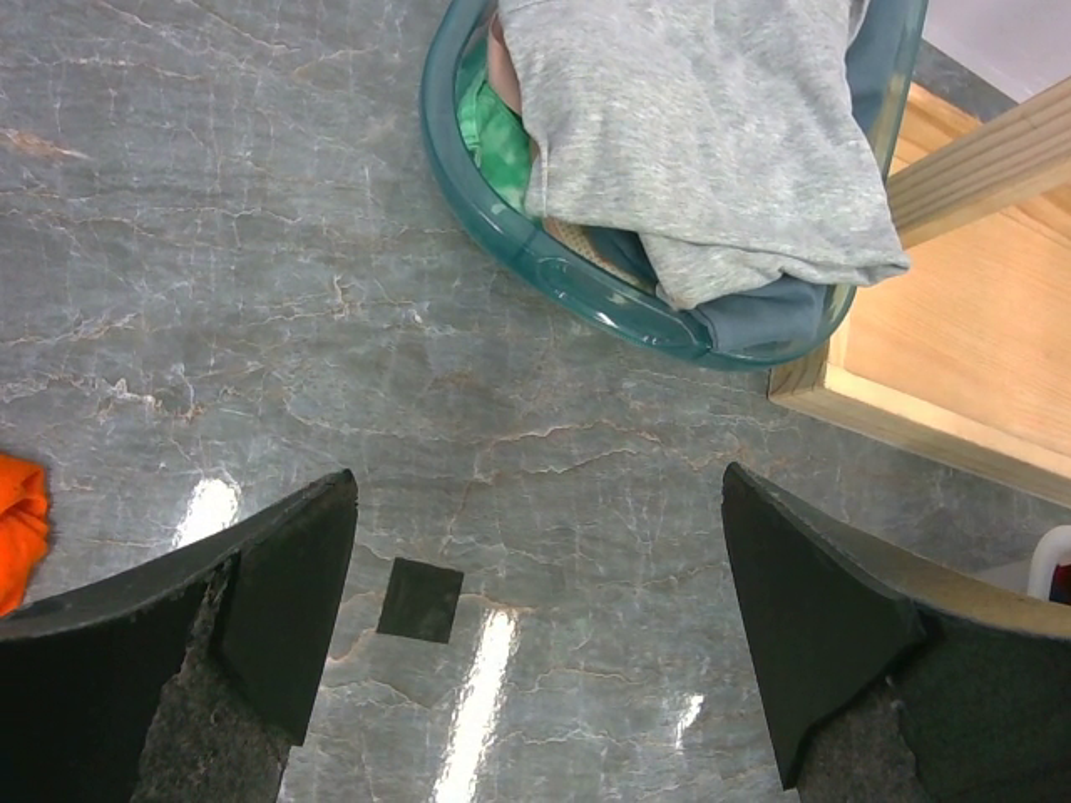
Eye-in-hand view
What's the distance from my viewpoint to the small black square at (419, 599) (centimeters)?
~33.2 centimeters.
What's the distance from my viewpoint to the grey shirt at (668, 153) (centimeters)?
~29.7 centimeters.
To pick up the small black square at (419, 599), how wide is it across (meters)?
~0.037 meters.
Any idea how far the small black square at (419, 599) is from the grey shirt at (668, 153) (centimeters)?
~24.8 centimeters.
